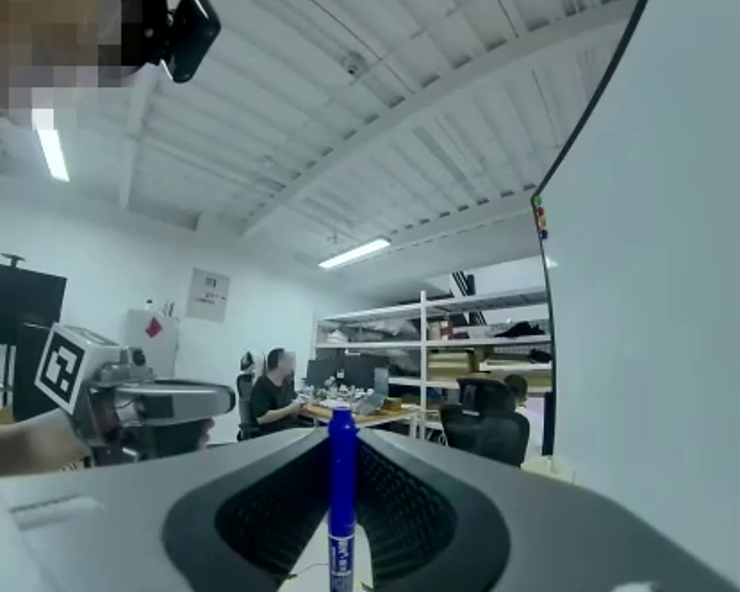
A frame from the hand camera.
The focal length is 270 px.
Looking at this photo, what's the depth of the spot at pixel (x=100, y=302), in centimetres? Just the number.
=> 197.9
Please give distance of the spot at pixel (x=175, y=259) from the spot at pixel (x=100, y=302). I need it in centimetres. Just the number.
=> 93.2
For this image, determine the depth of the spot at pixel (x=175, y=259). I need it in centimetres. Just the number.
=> 259.0
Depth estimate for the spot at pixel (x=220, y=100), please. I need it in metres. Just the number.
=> 1.442
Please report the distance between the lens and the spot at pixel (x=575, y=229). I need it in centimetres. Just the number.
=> 53.1
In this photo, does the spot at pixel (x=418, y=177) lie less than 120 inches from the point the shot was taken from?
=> Yep
